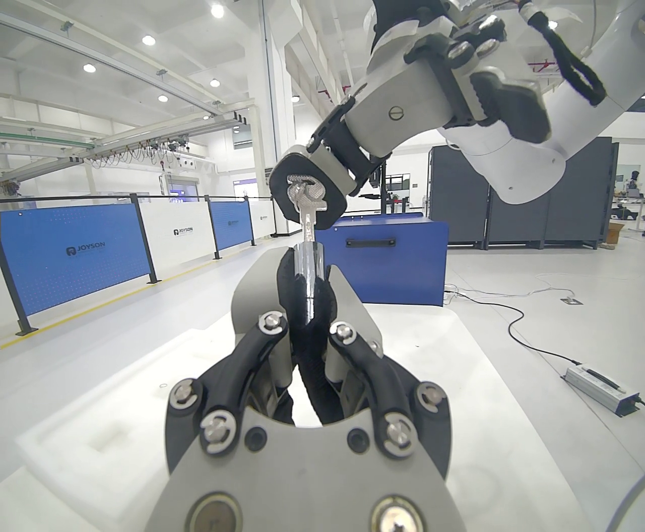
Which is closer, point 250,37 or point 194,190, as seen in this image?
point 250,37

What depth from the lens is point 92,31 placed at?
3.093 meters

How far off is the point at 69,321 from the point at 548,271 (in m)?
4.932

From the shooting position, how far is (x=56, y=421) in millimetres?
272

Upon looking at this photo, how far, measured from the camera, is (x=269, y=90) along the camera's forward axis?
4581 mm

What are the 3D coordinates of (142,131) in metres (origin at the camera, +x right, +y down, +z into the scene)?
(-3.956, -3.299, 5.520)

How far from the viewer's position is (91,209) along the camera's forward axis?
2.524 metres

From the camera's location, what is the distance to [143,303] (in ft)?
8.382

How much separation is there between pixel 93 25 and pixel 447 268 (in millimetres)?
6194

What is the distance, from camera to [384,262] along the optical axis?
692 millimetres

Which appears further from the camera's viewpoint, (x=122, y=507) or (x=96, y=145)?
(x=96, y=145)

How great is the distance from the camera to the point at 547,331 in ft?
4.757

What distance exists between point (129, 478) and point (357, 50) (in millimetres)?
7636

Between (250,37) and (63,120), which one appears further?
(63,120)

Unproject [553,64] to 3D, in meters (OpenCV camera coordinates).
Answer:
(5.502, -4.631, 4.697)

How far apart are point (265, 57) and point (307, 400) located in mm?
5907

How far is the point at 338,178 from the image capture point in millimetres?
162
